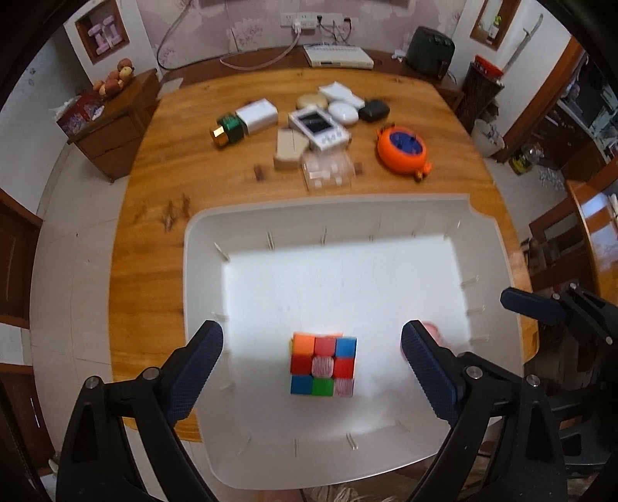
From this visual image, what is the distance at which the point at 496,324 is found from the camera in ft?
0.66

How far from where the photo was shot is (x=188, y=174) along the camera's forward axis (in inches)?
11.81

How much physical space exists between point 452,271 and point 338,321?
16.5 centimetres

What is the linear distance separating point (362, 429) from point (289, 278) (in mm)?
193

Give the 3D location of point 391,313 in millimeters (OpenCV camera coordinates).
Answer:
(92, 63, 252)

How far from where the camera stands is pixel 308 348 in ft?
0.61

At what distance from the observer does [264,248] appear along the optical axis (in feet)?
0.88

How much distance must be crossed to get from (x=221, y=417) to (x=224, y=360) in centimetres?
6.2

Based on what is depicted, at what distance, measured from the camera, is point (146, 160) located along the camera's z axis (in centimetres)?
30.9

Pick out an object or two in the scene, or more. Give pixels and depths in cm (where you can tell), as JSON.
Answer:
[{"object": "orange reel", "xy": [402, 148], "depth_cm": 28.9}, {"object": "wooden table", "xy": [174, 173], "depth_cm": 30.0}, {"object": "white charger", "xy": [257, 114], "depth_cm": 30.8}, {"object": "black case", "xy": [373, 111], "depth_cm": 33.0}, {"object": "screen", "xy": [319, 127], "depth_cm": 30.5}, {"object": "clear plastic box", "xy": [328, 170]}]

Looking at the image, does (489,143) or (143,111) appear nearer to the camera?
(143,111)

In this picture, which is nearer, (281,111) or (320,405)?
(320,405)

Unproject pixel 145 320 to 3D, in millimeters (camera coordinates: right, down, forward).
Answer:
(-202, 77, 234)

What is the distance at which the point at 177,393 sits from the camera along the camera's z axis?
0.216ft

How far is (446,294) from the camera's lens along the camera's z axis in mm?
261

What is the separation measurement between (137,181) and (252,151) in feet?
0.65

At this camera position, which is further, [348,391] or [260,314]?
[260,314]

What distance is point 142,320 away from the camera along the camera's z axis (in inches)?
9.20
